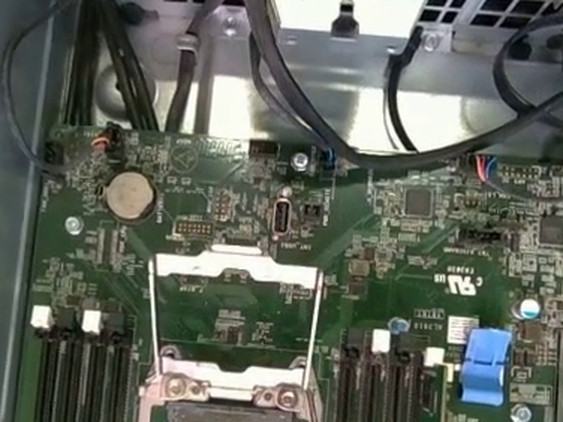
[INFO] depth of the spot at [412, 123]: 280 mm
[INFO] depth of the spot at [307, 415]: 237 mm
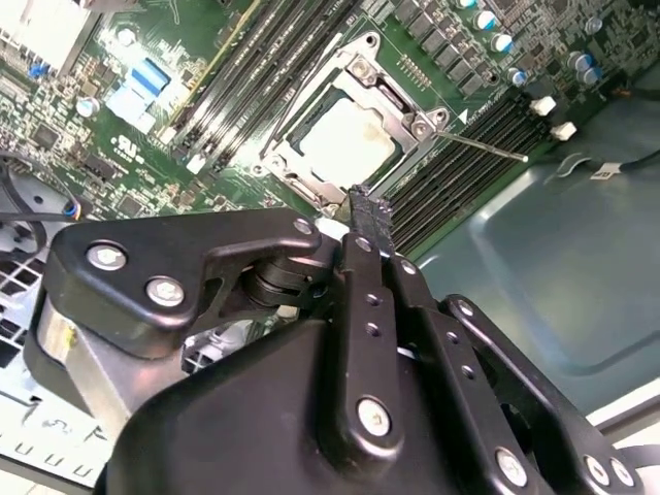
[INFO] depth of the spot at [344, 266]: 105 mm
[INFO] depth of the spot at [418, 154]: 237 mm
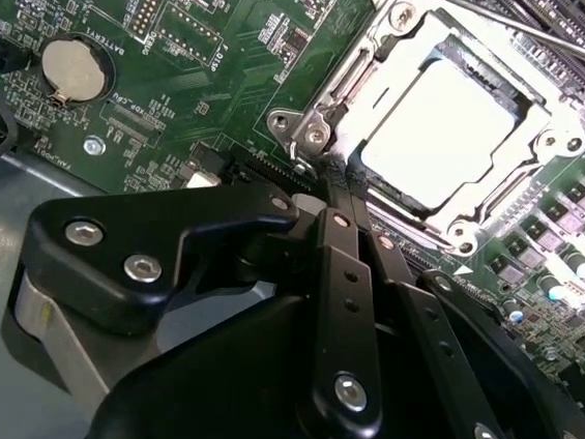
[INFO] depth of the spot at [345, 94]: 136 mm
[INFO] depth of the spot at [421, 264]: 176 mm
